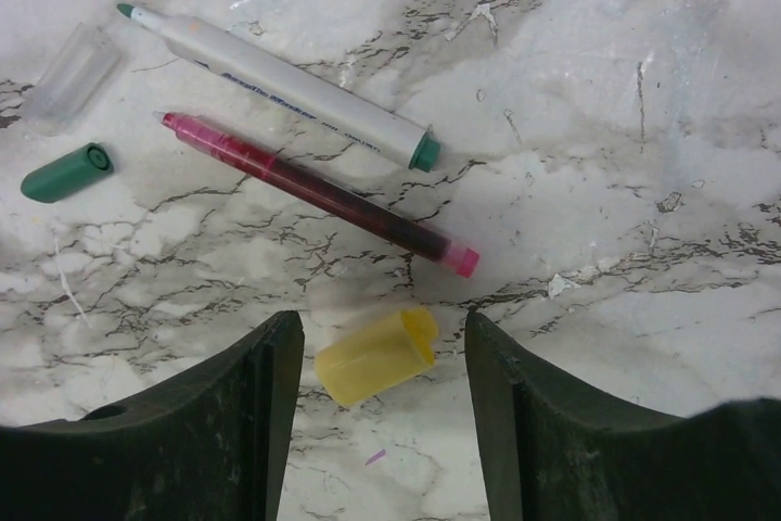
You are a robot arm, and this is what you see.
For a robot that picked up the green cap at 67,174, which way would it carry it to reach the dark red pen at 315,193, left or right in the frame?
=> right
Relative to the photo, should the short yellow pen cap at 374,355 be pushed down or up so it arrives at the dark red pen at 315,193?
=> up
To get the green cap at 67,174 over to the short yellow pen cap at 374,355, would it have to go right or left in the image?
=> right
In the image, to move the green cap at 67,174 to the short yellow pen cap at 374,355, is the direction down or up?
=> down
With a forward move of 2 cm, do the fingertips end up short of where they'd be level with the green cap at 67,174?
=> yep
